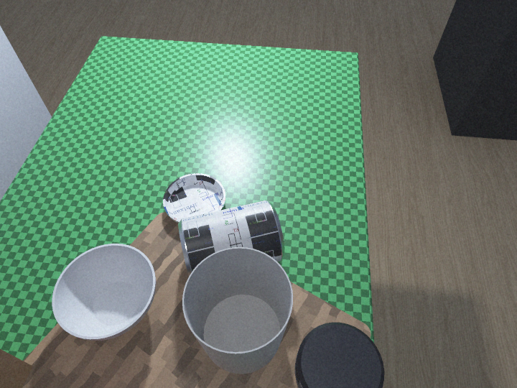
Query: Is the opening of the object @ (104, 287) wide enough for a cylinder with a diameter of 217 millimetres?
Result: no
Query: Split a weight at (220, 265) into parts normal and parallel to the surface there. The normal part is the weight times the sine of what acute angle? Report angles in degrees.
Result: 3
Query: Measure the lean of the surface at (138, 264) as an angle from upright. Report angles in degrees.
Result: 29
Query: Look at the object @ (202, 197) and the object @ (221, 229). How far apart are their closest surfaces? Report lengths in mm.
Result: 15
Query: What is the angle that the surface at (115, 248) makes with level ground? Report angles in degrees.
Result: 77
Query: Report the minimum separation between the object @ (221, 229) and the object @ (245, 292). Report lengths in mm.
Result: 12
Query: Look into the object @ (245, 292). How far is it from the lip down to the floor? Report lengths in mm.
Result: 100
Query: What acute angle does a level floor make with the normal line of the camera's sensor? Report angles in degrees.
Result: 54
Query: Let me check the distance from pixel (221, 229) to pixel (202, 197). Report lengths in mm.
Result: 124
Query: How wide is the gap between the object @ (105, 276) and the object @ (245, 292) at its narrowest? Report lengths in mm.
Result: 49
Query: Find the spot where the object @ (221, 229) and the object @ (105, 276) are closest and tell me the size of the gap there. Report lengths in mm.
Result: 35
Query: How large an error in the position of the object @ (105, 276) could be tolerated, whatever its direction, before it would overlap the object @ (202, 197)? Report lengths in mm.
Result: 70
